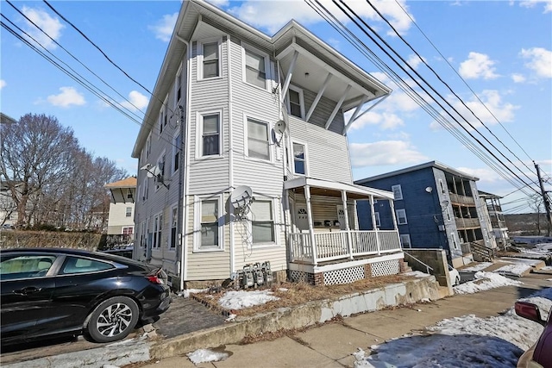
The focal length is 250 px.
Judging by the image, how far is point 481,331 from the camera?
5.45 metres

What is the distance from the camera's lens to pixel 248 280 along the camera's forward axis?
7699 millimetres

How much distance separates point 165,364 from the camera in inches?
148

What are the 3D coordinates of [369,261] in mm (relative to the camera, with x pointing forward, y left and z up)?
(9789, -3727, -3092)

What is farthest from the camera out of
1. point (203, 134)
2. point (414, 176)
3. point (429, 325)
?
point (414, 176)

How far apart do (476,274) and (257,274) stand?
17.0 metres

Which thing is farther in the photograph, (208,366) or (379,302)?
(379,302)

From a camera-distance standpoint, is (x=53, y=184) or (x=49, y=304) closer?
(x=49, y=304)

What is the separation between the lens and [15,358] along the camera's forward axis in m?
3.47

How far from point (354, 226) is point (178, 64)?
1164cm

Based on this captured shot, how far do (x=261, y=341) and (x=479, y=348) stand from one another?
392 centimetres

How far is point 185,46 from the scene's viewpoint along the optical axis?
1055 cm

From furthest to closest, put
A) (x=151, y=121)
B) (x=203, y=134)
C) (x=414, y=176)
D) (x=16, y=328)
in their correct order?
(x=414, y=176) > (x=151, y=121) > (x=203, y=134) > (x=16, y=328)

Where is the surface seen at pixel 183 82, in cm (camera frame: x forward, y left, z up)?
(1023, 386, 423)

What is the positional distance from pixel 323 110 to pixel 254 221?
7903 millimetres

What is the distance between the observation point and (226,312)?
17.8ft

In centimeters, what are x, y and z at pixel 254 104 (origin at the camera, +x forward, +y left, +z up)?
(998, 86, 322)

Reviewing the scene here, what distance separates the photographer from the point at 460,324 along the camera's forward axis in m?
6.16

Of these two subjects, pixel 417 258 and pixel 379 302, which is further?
pixel 417 258

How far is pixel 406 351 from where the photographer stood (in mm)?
4422

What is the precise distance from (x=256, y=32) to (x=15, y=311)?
1090 cm

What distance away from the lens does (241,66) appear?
996 centimetres

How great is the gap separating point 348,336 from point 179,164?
7691 millimetres
